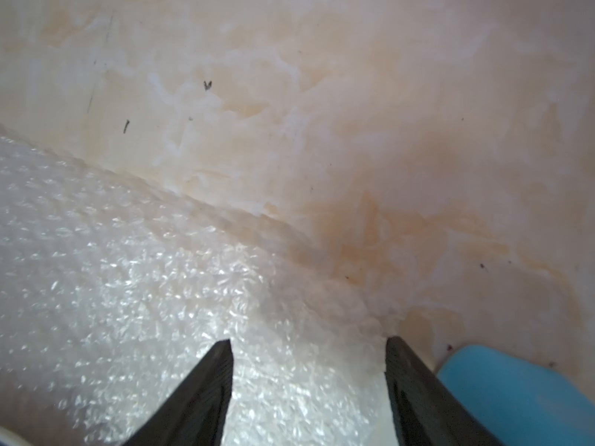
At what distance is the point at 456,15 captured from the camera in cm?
10.5

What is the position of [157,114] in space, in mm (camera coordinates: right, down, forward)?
(-71, -52, 128)

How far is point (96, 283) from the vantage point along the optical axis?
13.3 centimetres

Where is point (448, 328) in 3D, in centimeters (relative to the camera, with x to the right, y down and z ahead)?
(6.4, 4.1, 10.4)

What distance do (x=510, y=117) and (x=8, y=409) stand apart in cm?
28.6

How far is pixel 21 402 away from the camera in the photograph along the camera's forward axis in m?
0.141

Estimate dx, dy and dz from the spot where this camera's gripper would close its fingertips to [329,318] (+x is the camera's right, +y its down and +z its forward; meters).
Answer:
(0.012, -0.010, 0.017)

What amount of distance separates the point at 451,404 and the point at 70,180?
190 mm

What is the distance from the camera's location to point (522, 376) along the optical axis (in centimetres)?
9.4

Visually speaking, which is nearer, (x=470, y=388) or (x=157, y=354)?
(x=470, y=388)

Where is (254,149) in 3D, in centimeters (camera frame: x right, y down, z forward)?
(-2.0, -3.3, 11.9)

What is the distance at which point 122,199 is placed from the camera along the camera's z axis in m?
0.131

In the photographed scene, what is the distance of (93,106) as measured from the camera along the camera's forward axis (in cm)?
13.5

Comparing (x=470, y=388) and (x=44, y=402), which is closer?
(x=470, y=388)

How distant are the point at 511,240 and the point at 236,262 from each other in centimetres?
11.9

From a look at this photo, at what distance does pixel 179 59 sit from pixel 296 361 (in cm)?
14.9

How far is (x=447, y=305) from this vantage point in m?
0.104

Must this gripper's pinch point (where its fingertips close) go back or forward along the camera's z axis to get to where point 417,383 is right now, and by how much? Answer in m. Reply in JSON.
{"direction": "back", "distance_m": 0.021}

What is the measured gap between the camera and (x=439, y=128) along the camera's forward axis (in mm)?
105

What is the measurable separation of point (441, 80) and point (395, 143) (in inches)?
1.22

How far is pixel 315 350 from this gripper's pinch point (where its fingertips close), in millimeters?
20

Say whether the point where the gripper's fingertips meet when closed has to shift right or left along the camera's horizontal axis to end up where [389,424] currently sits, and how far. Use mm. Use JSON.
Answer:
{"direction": "right", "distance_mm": 37}

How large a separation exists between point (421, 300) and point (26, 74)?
0.235 m

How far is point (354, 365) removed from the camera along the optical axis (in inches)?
4.36

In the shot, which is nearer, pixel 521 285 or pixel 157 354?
pixel 521 285
